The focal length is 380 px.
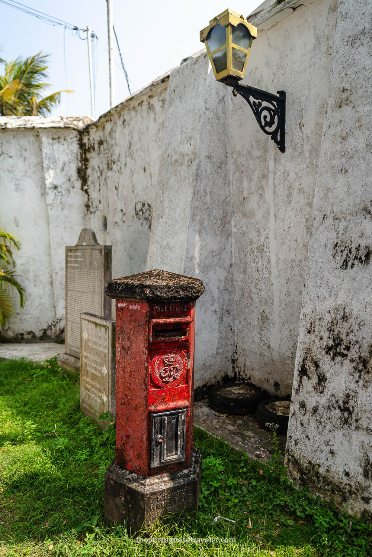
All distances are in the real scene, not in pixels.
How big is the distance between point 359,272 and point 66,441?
2.83 meters

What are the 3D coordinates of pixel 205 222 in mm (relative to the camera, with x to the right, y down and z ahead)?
(212, -611, 4121)

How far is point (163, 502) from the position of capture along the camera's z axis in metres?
2.25

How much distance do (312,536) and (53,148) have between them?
7.09 m

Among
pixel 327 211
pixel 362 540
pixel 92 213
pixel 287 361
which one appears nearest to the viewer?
pixel 362 540

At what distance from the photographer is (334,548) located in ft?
7.11

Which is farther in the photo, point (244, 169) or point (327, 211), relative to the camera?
point (244, 169)

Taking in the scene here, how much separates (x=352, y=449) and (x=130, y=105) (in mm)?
5553

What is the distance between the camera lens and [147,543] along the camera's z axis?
2168mm

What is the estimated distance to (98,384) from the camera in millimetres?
3791

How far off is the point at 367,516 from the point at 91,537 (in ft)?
5.32

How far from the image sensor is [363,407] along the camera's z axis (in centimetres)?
225

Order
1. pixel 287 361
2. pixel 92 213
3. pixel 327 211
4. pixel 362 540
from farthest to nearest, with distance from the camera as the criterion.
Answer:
pixel 92 213, pixel 287 361, pixel 327 211, pixel 362 540

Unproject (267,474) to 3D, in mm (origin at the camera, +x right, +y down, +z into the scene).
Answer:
(586, 1415, 2740)

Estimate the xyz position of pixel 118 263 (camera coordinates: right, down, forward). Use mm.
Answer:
(-1140, -256, 6453)

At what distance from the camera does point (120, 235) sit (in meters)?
6.40

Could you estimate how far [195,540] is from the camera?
7.23 ft

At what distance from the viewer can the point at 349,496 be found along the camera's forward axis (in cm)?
229

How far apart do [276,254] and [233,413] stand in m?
1.65

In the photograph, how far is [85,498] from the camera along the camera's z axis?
267cm

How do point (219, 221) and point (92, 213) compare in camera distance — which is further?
point (92, 213)

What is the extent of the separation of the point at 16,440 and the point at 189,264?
92.4 inches

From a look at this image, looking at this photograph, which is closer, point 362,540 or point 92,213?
point 362,540
